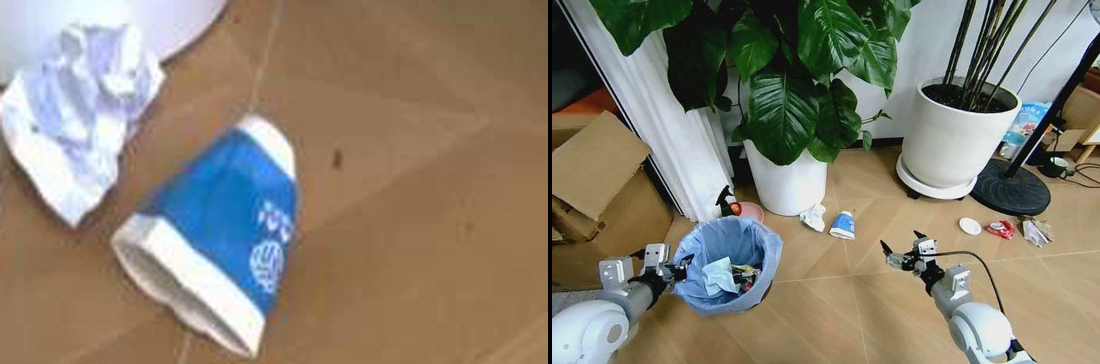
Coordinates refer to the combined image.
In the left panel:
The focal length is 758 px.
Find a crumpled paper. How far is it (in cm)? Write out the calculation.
Location: (78, 109)
Edges: (23, 172), (151, 50)
Apparent span = √((151 − 23)² + (172 − 50)²) = 177 px
Actual span ≈ 13.4 cm
Depth = focal length × actual span ÷ apparent span = 758 × 13.4 ÷ 177 = 57.4 cm
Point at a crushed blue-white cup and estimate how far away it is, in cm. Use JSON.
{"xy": [210, 236], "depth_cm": 51.4}
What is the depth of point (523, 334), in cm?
52.7
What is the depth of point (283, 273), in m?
0.554
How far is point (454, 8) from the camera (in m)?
0.758
